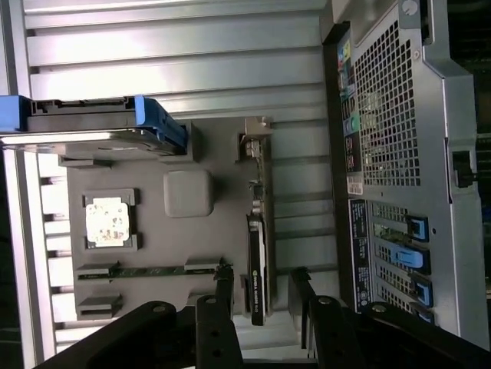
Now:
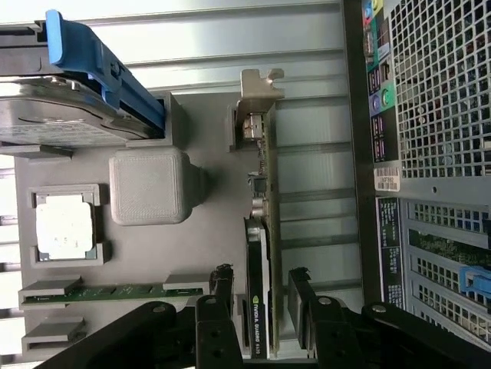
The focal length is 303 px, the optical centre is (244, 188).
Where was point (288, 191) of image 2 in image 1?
[280, 194]
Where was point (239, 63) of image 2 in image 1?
[242, 92]
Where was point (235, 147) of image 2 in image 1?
[239, 161]
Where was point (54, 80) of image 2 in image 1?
[133, 130]
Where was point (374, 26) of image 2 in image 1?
[345, 68]
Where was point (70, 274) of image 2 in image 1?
[111, 258]
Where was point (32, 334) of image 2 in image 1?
[84, 304]
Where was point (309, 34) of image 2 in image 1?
[297, 70]
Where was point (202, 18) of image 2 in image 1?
[212, 58]
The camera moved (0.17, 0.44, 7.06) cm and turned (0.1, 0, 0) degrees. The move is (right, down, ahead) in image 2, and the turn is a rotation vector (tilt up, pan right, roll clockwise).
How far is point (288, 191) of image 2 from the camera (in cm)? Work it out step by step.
In image 1: (280, 194)
Lens distortion: small
Without the rotation = (280, 194) rotated by (-0.1, 0, 0) degrees = (280, 195)
Shift in x = 280 - 288 = -8 px, too small to triangulate
Depth by eye ≈ 25.8 cm
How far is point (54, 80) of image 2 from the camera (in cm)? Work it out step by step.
In image 1: (133, 130)
Lens distortion: small
Without the rotation = (133, 130) rotated by (-0.1, 0, 0) degrees = (133, 131)
Shift in x = 133 - 54 = 79 px
Pixels from centre = 133 - 244 = -111 px
Depth = (focal length · move right - pixels from centre · move ahead) / shift = (303 · 0.17 - (-111) · 7.06) / 79 = (51.51 - (-783.66)) / 79 = 835.17 / 79 = 10.6 cm
